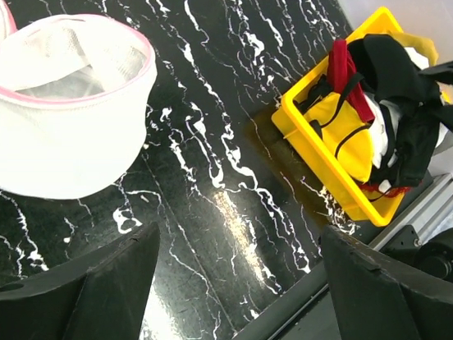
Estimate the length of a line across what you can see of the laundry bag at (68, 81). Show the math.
Actual span ~ 17.1 cm
Edge pixels: (68, 15), (68, 198)
Span in pixels = 198 - 15 = 183 px
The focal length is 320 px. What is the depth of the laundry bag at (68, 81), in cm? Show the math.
Depth = focal length * actual span / span in pixels = 320 * 17.1 / 183 = 29.9 cm
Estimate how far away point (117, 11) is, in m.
0.41
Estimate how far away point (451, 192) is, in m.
0.69
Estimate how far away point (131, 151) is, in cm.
34.1
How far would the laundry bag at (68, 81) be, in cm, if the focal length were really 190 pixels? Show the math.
Depth = focal length * actual span / span in pixels = 190 * 17.1 / 183 = 17.8 cm
